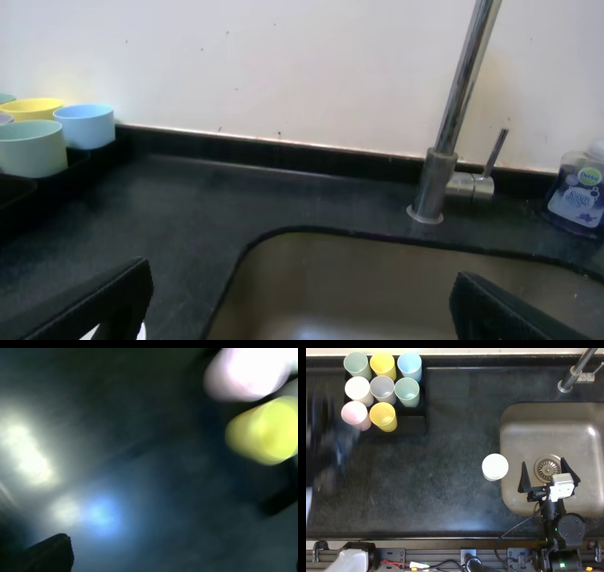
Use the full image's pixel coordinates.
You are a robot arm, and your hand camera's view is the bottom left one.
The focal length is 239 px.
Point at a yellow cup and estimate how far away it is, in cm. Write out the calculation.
Location: (267, 429)
Endpoints: (258, 406), (282, 461)
Apparent span = sqrt((282 - 258)^2 + (461 - 406)^2) = 60 px
Actual span: about 7.3 cm
Distance = focal length * actual span / apparent span = 239 * 7.3 / 60 = 29.1 cm
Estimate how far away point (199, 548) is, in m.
0.38
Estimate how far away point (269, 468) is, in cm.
39.0
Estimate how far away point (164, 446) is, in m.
0.34
